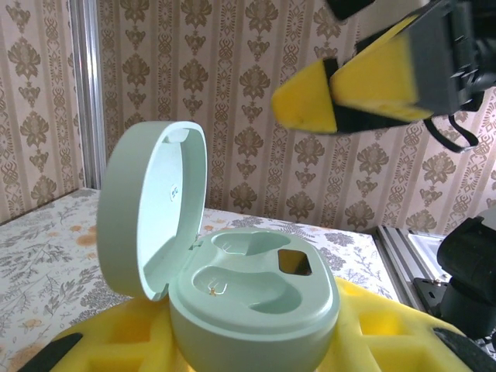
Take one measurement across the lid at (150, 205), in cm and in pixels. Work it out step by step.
True size ≈ 3.8 cm
Edge pixels: (134, 296), (166, 122)
Size in the image = √((166 - 134)² + (296 - 122)²) = 177 px
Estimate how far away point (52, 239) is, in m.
0.527
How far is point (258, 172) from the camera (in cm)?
72.6
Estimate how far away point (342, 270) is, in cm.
52.6
